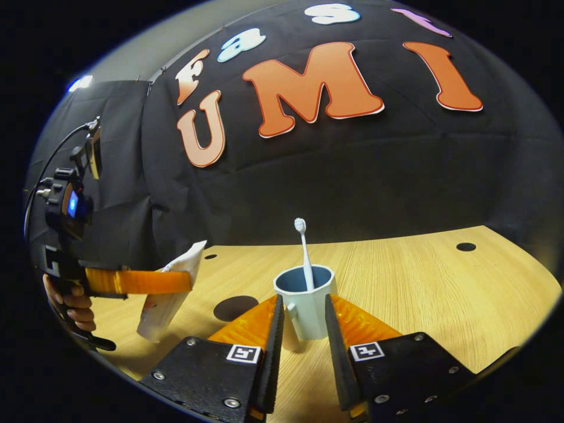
### Where along the depth axis is the cup at (304, 300), counting from the camera?
(1) 4.1 inches (2) 12.7 inches (3) 2.4 inches (4) 7.2 inches
(4)

### What's the range from the camera to pixel (319, 122)?
(1) 8.0 inches (2) 17.1 inches (3) 1.7 inches (4) 3.7 inches
(2)

### Of pixel (237, 190) and pixel (359, 272), which sits deeper in the scene?
(1) pixel (237, 190) (2) pixel (359, 272)
(1)

### Range to pixel (358, 103)?
(1) 3.4 inches (2) 14.4 inches (3) 7.0 inches
(2)

### How far into the scene is pixel (355, 272), counting from the camera?
(1) 10.0 inches (2) 14.0 inches
(2)

### Pixel (231, 337) closer than 1.6 inches to the lens?
(1) Yes (2) No
(2)

